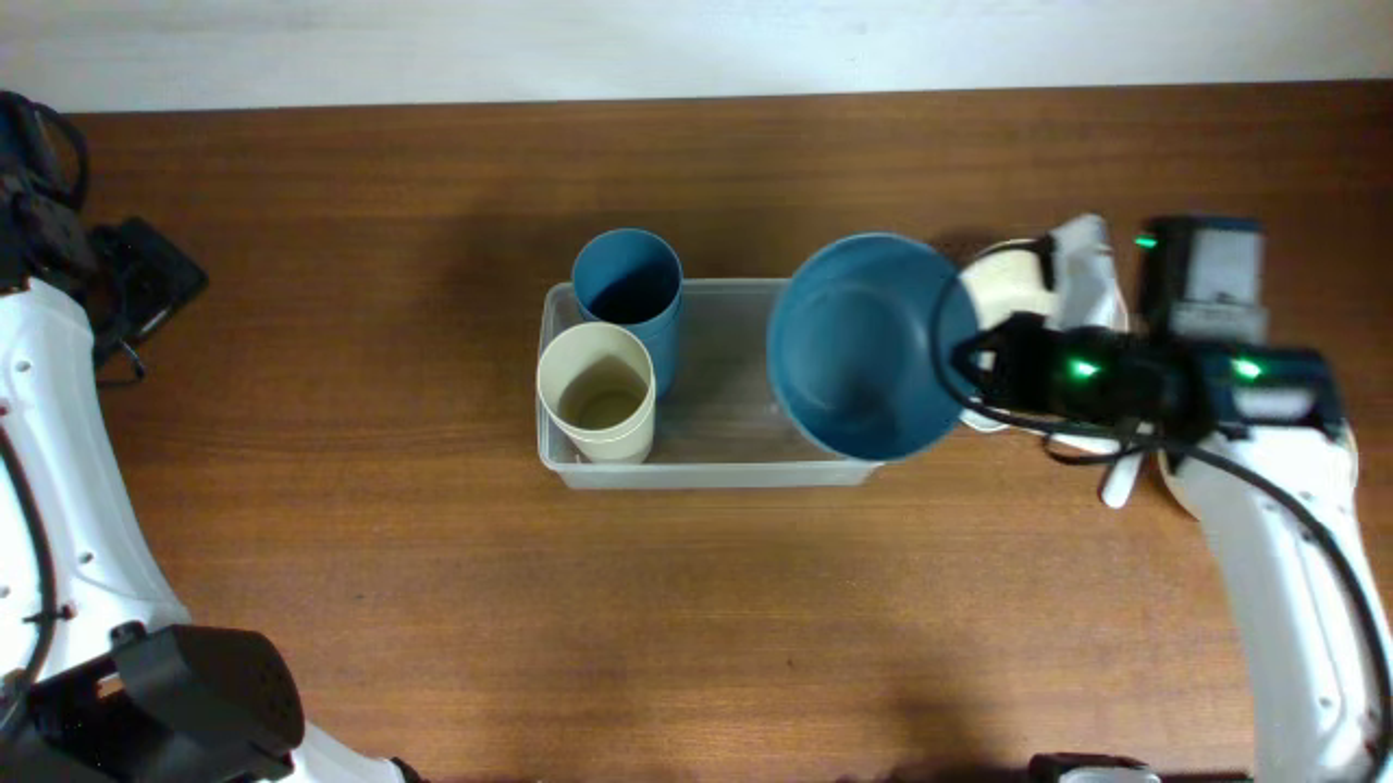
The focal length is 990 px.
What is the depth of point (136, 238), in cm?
66.9
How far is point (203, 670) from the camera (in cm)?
41.7
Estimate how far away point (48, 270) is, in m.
0.472
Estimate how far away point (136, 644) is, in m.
0.408
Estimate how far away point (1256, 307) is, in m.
0.561
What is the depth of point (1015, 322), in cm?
65.4
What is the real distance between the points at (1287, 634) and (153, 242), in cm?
69.9
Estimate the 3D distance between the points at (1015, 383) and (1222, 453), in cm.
17.2
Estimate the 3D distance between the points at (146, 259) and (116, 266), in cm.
1.8
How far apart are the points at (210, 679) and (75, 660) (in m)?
0.052
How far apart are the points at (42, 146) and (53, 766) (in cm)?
33.8
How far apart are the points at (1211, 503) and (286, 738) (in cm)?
47.0
